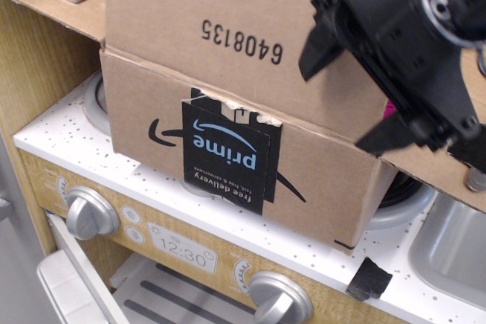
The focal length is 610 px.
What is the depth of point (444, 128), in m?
0.304
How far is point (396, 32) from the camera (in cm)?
26.9
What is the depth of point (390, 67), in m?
0.282
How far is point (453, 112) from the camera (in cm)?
28.5
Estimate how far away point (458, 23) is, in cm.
23.6
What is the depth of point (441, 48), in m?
0.256
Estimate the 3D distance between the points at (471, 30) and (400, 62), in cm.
4.3
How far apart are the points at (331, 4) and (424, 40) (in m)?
0.060
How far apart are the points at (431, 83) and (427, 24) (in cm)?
3.9
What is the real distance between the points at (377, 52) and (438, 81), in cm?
3.5
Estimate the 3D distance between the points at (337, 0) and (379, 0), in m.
0.024
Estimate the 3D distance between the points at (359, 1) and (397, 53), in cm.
3.1
